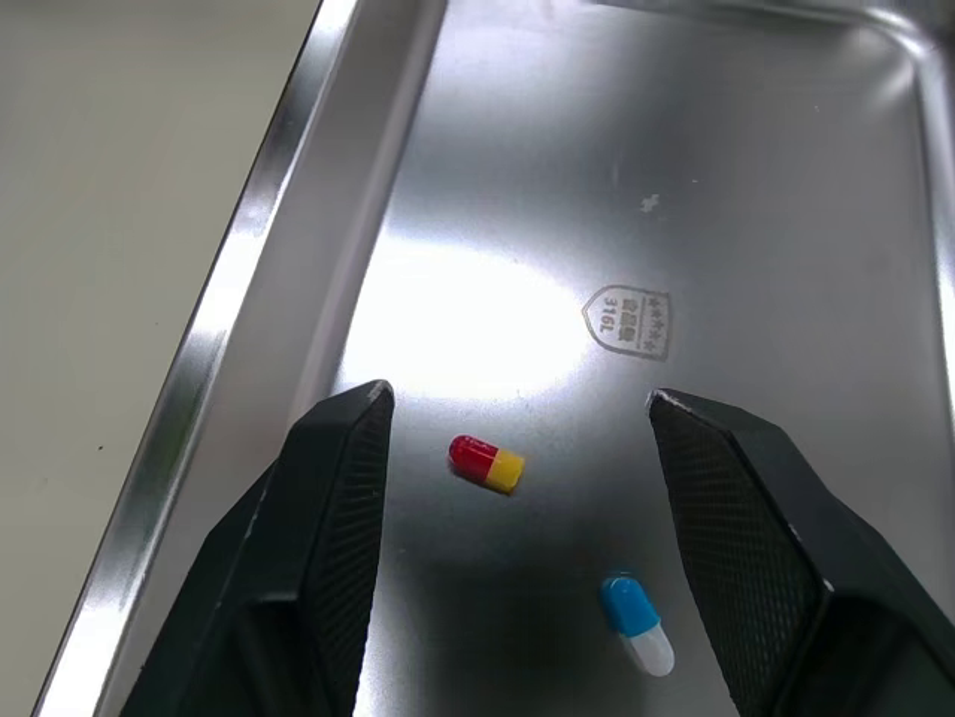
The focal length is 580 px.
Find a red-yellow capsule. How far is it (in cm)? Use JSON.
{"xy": [487, 463], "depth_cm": 13.6}
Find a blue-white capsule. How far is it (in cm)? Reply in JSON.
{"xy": [634, 628], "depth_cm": 12.6}
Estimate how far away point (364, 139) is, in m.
0.16
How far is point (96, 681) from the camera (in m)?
0.10
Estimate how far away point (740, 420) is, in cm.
7.9
